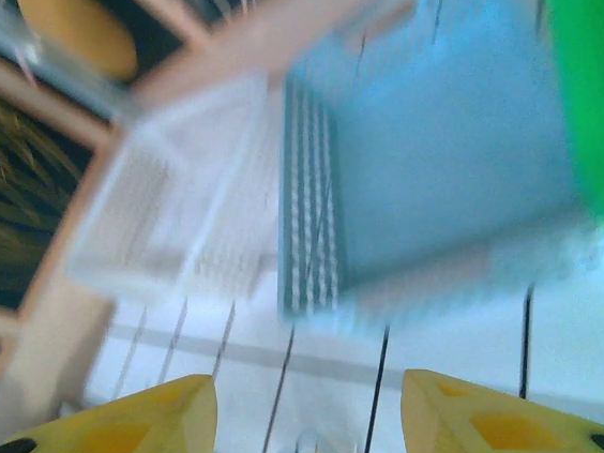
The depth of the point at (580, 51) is 0.214m.
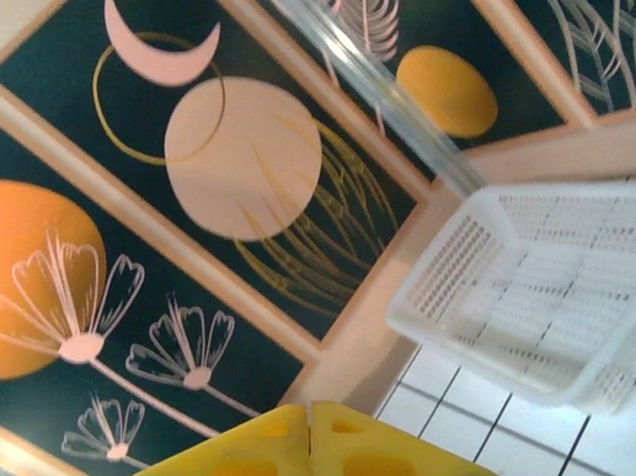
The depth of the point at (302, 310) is 0.793m.
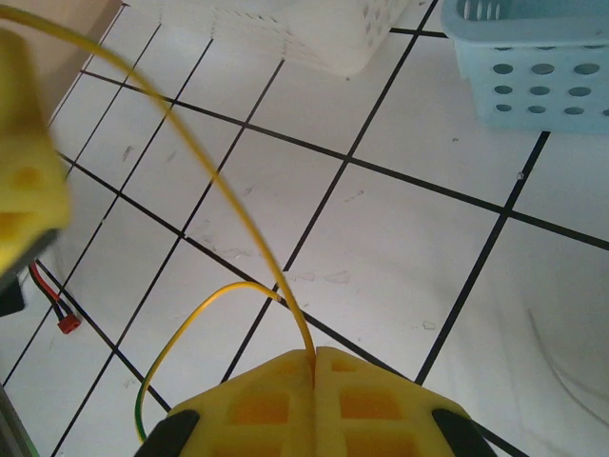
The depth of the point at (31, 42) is 0.477m.
